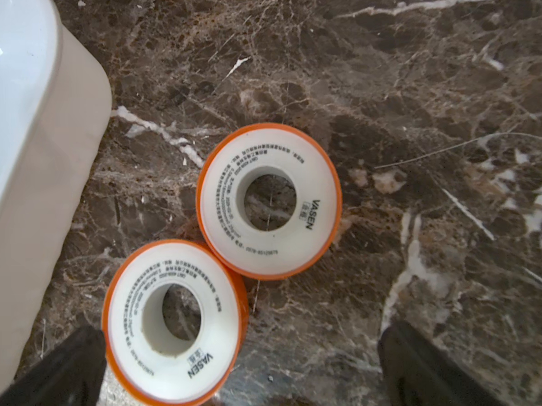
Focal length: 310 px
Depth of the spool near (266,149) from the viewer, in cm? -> 15.8
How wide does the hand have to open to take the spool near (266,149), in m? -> 0.072
